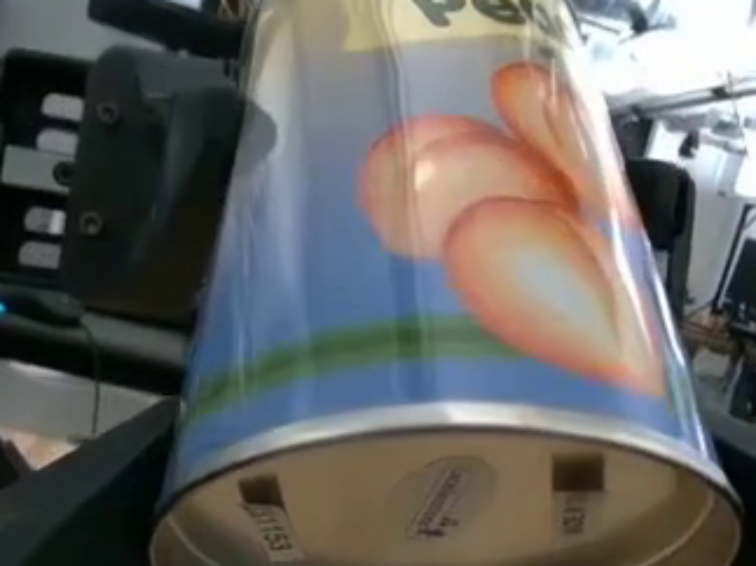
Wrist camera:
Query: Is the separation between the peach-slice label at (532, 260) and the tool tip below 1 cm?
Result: no
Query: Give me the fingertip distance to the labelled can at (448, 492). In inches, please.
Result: The gap is 1 in.
